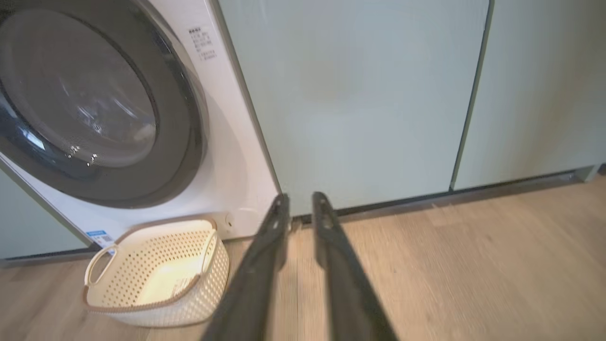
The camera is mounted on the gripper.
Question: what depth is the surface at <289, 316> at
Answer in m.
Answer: about 0.50 m

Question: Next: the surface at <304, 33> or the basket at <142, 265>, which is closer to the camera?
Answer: the surface at <304, 33>

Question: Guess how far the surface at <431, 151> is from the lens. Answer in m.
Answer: about 0.51 m

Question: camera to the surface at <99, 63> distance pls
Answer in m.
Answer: about 0.38 m

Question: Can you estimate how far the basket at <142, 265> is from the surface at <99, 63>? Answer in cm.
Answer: about 52 cm

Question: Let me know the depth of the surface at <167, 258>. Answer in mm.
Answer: about 661 mm

